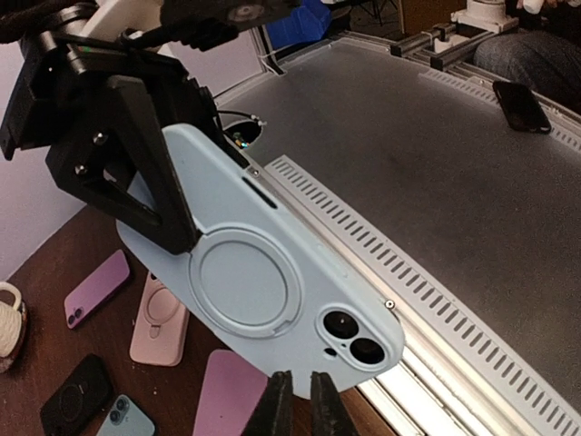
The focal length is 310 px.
**Question:** If the teal phone gets towed away from the middle of the image, which side goes last, left or right?
**Answer:** Right.

**Question:** If the teal phone gets towed away from the middle of the image, which side goes first, left or right?
**Answer:** Left.

